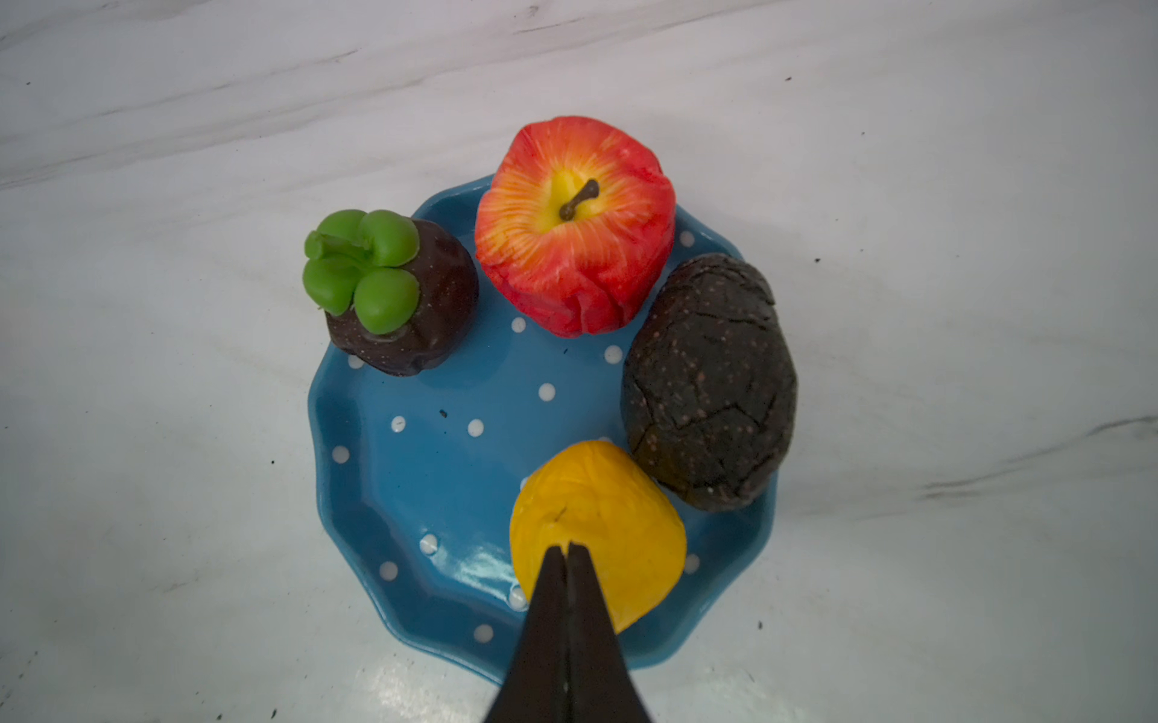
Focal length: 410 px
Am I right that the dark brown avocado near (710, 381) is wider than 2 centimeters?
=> yep
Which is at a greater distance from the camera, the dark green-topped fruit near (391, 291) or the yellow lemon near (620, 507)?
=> The dark green-topped fruit, I'd say.
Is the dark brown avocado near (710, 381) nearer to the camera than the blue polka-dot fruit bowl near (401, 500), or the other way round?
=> The dark brown avocado is nearer the lens.
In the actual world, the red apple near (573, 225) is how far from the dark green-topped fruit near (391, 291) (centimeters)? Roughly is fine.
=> Around 7 centimeters, point to point.
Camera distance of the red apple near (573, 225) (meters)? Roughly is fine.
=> It's about 0.12 meters away.
